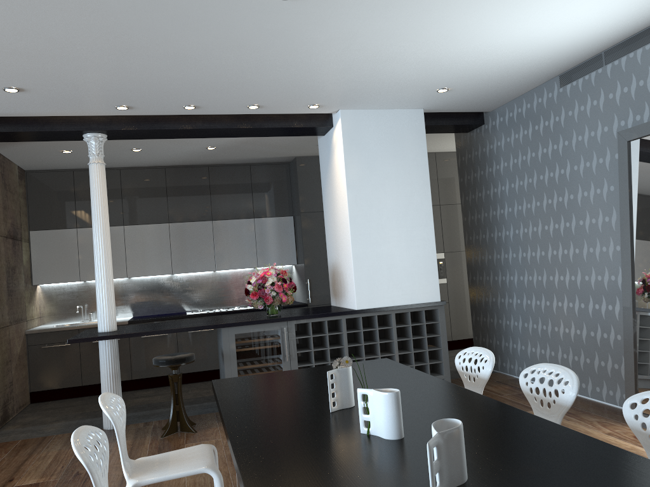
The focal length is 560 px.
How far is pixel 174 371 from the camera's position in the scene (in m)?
5.18

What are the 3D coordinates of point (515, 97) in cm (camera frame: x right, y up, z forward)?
(199, 152, 586)

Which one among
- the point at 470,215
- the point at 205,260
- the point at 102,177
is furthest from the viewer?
the point at 205,260

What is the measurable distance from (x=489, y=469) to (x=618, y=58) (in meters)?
4.00

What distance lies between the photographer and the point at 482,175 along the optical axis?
6.64 meters

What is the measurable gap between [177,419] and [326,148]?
326cm

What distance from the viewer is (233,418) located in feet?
8.51

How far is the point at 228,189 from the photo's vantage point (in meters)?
8.12

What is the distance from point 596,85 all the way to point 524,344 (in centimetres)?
274

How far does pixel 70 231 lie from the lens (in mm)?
7564

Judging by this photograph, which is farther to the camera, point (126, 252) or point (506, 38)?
point (126, 252)

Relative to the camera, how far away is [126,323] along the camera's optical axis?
7.26 metres

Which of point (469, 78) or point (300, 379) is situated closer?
point (300, 379)

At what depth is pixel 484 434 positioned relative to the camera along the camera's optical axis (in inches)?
81.7

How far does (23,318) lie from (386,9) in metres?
5.83

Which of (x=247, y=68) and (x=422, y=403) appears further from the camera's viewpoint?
(x=247, y=68)

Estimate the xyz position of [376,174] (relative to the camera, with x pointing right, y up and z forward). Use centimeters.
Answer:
(54, 72, 585)

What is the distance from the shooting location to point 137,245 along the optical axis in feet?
25.5

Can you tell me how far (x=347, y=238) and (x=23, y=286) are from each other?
4.22 meters

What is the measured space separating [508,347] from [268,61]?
413 cm

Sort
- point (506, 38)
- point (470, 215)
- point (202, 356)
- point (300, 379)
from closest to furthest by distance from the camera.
point (300, 379) < point (506, 38) < point (470, 215) < point (202, 356)

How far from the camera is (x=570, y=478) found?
1.62 m

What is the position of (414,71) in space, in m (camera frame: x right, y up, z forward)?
(0.76, 1.47, 4.79)
